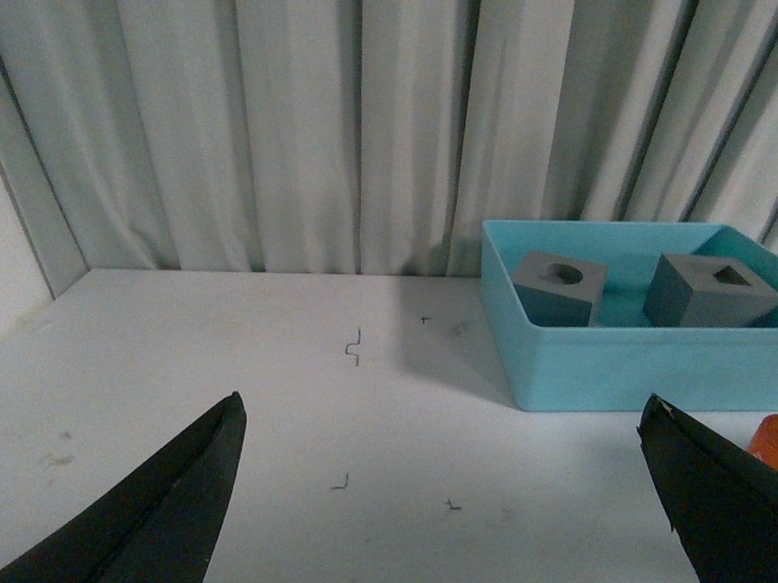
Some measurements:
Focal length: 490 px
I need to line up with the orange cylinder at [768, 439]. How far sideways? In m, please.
Measured left/right from the fingertips, the orange cylinder at [768, 439] sits 0.253 m right.

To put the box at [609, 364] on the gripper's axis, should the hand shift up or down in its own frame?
To aim directly at the box at [609, 364], the end effector must shift, in its own frame, down.

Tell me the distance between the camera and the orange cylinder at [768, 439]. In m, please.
Seen from the camera, the orange cylinder at [768, 439] lies at a depth of 0.330 m.

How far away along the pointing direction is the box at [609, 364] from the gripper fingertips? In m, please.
The gripper's remaining advance to be level with the box at [609, 364] is 0.256 m.

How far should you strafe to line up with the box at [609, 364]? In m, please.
The lateral shift required before the jaws line up with the box at [609, 364] is 0.183 m right.

